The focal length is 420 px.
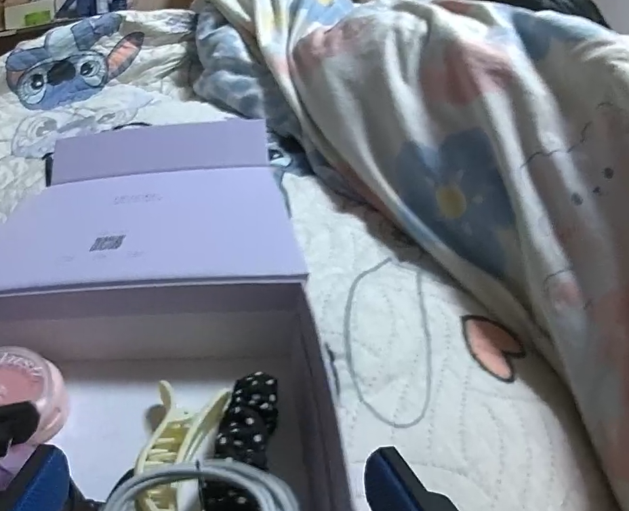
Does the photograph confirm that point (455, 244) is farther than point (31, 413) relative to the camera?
Yes

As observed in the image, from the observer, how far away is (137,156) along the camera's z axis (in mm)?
381

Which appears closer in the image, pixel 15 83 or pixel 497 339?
pixel 497 339

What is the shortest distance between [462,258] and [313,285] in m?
0.13

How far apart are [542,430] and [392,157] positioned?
9.95 inches

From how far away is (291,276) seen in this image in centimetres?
20.7

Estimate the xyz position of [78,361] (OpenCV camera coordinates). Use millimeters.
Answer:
(-135, 59, 207)

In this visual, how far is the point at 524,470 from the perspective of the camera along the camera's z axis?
0.630ft

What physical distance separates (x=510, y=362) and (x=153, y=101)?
593 millimetres

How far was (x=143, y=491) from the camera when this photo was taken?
0.433 feet

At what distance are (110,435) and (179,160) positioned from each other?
0.28 metres

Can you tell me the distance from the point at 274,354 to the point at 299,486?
79 millimetres

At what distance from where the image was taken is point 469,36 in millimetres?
349

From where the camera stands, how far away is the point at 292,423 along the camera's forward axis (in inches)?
7.72

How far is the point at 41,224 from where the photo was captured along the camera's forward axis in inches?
10.09

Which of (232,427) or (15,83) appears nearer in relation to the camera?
(232,427)

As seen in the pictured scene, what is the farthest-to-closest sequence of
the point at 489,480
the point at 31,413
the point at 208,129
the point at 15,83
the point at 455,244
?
the point at 15,83, the point at 208,129, the point at 455,244, the point at 489,480, the point at 31,413

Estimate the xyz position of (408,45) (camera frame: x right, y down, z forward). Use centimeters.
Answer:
(10.8, -22.2, 39.5)

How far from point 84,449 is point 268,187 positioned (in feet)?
0.78

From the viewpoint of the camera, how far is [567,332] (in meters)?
0.23

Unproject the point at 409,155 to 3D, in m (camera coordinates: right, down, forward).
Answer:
(0.086, -0.089, 0.357)

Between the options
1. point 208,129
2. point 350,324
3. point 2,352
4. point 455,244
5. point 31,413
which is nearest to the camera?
point 31,413

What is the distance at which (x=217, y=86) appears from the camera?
57.7cm
